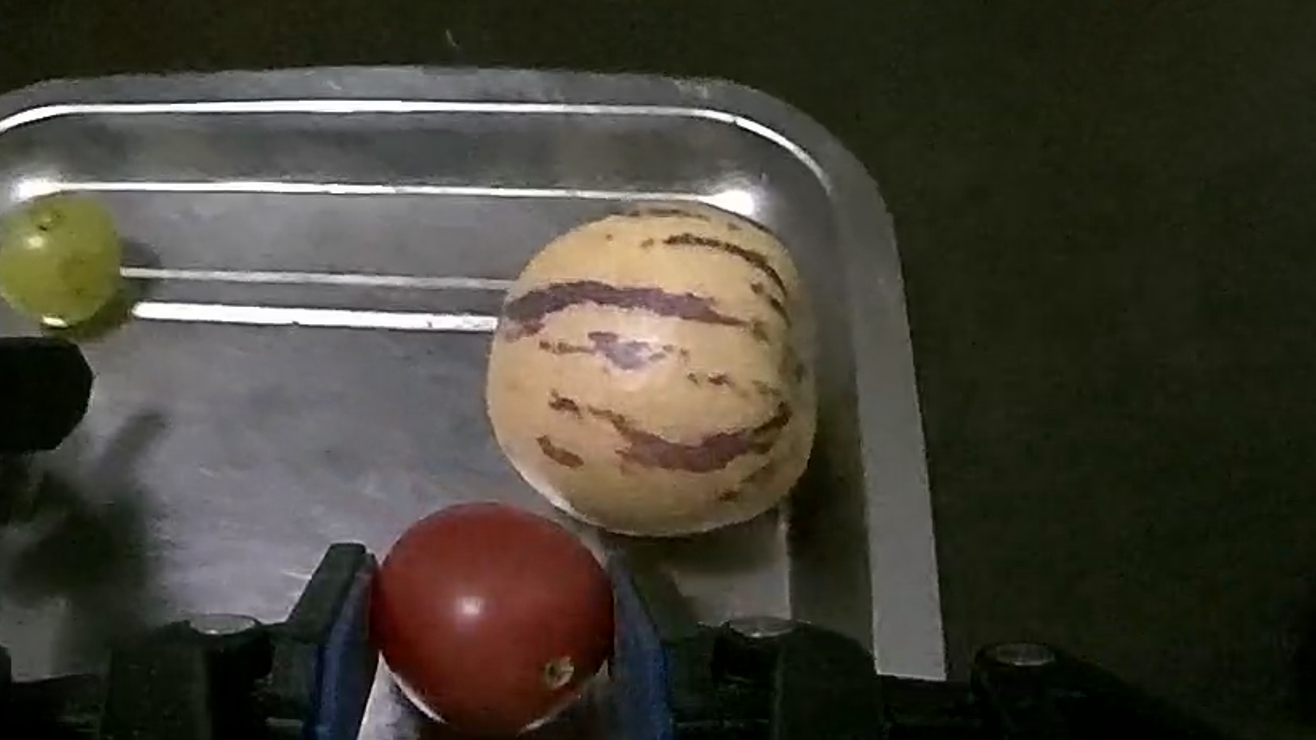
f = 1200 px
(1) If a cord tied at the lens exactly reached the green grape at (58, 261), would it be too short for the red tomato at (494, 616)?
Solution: no
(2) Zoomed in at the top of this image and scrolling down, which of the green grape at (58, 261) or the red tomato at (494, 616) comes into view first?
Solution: the green grape
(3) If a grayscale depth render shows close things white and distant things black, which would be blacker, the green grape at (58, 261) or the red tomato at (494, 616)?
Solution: the green grape
